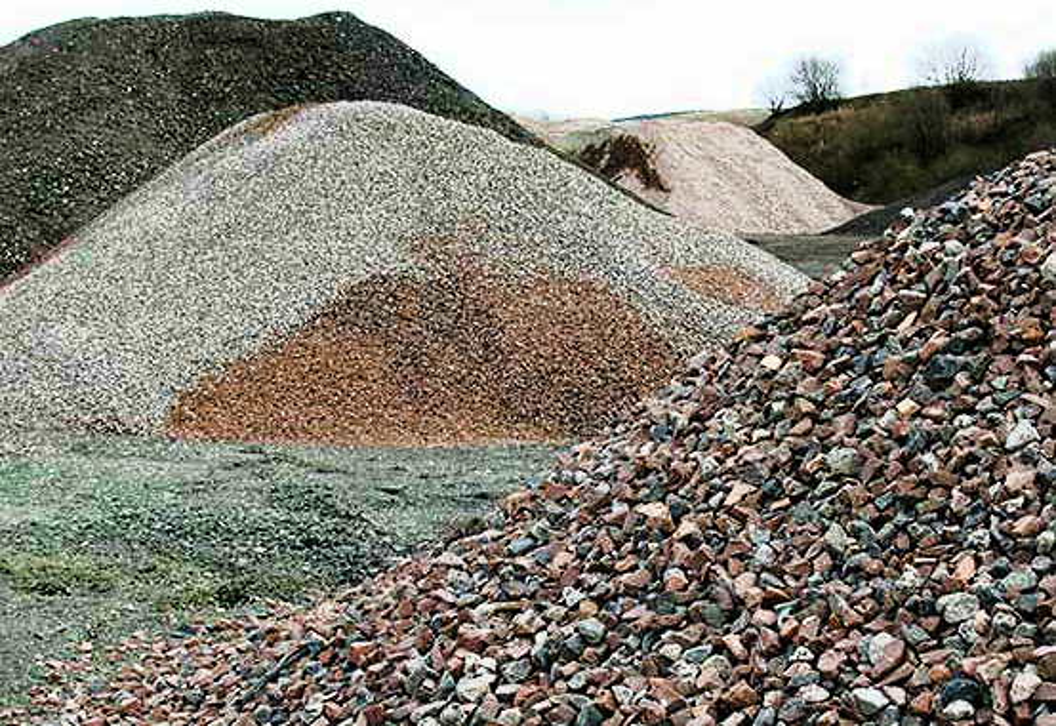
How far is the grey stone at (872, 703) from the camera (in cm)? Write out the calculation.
Opposite edges: (850, 701), (890, 701)
Actual size ≈ 11.2 cm
Apparent size = 890 - 850 = 40 px
Focal length ≈ 1470 px
Distance = focal length · actual size / apparent size = 1470 · 11.2 / 40 = 411.6 cm
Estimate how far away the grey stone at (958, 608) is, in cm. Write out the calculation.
Opposite edges: (937, 608), (979, 608)
Actual size ≈ 12.5 cm
Apparent size = 979 - 937 = 42 px
Distance = focal length · actual size / apparent size = 1470 · 12.5 / 42 = 437.5 cm
